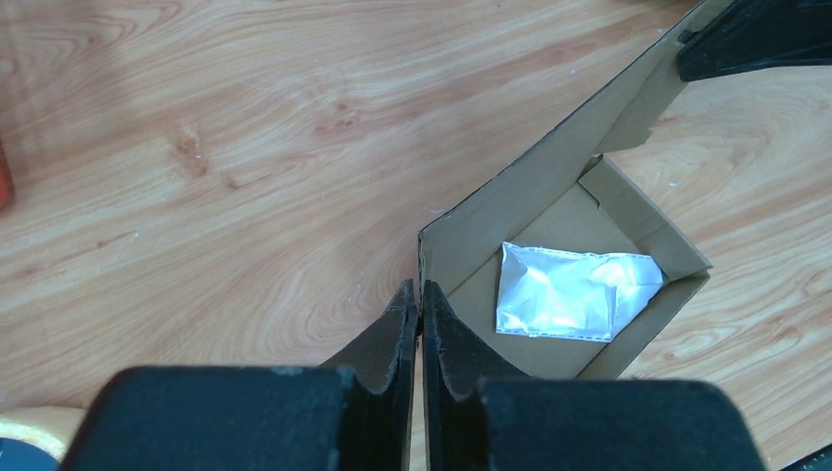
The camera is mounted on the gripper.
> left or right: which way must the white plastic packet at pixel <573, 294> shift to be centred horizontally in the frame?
left
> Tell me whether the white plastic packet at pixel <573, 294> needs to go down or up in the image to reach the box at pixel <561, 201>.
up
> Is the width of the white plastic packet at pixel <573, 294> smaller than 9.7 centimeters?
yes
